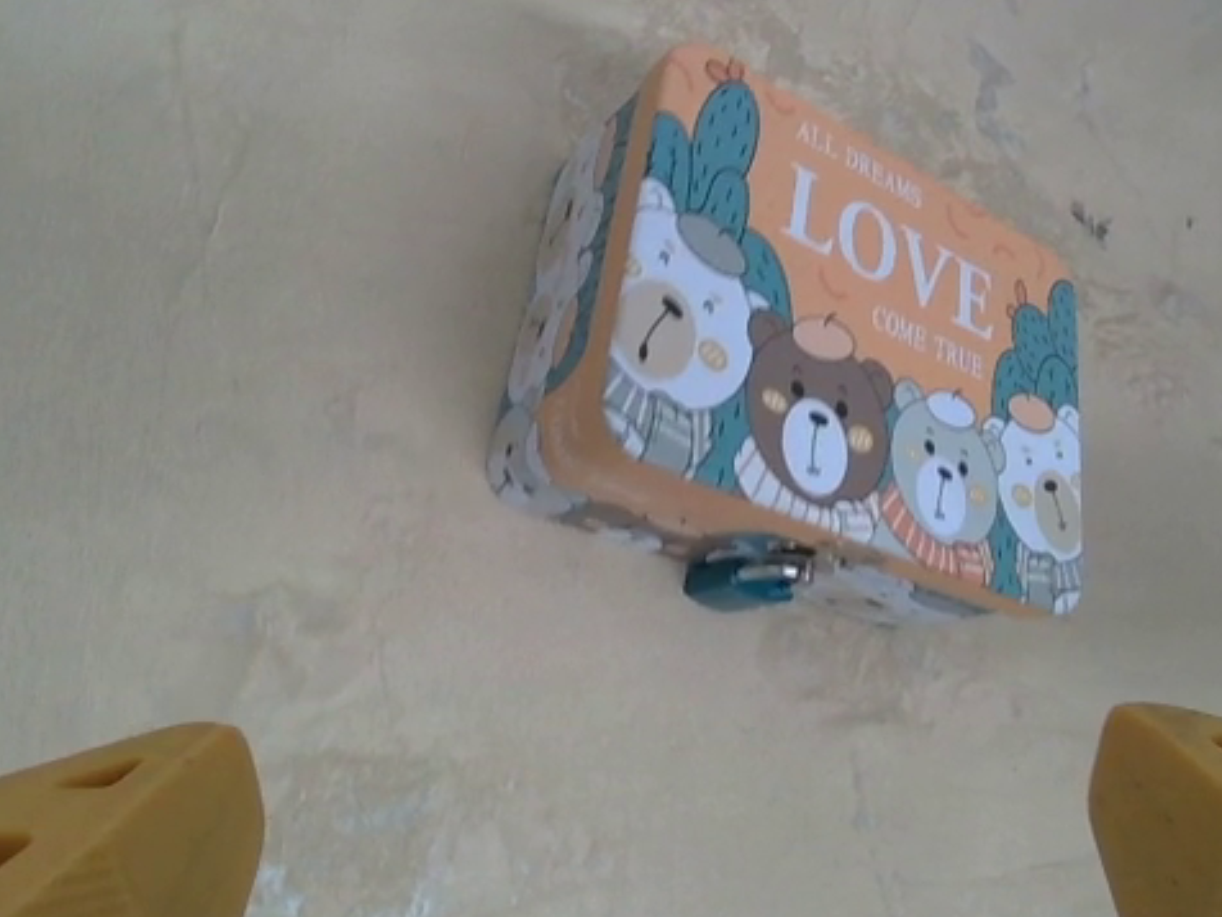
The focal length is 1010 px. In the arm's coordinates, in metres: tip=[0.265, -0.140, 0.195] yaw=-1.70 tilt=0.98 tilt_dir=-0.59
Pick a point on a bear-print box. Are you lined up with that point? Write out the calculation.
Bear-print box: pixel (789, 353)
Spot straight below the gripper: (252, 785)
Error right in the image ≈ 0.107 m
Error up in the image ≈ 0.110 m
Image right, in the arm's axes = (cos(yaw), sin(yaw)) = (cos(-1.70), sin(-1.70)) = (-0.129, -0.992)
Image up, in the arm's axes = (-sin(yaw), cos(yaw)) = (0.992, -0.129)
Move = error right · image right + error up · image up = 0.107 · (-0.129, -0.992) + 0.110 · (0.992, -0.129) = (0.095, -0.120) m
Goal = tip + move = (0.265, -0.140) + (0.095, -0.120) = (0.360, -0.260) m
Length of the move = √(0.095² + (-0.120)²) = 0.153 m
Lined up (within 0.02 m)? 0.153 ≥ 0.02, so no
